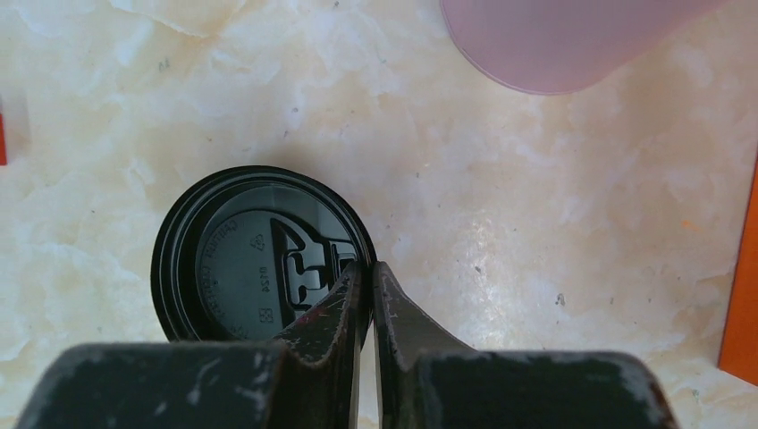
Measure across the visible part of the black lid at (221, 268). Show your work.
Real size: about 8.6 cm
Edge pixels: (158, 315), (330, 189)
Size in the image = sqrt((330 - 158)^2 + (315 - 189)^2) = 213 px
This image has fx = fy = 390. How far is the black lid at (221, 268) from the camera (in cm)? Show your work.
Depth = focal length * real size / size in the image = 390 * 8.6 / 213 = 15.7 cm
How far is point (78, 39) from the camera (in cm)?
18.3
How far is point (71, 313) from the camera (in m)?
0.183
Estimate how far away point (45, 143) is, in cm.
18.3
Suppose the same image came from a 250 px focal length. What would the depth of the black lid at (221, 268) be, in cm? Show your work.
Depth = focal length * real size / size in the image = 250 * 8.6 / 213 = 10.1 cm
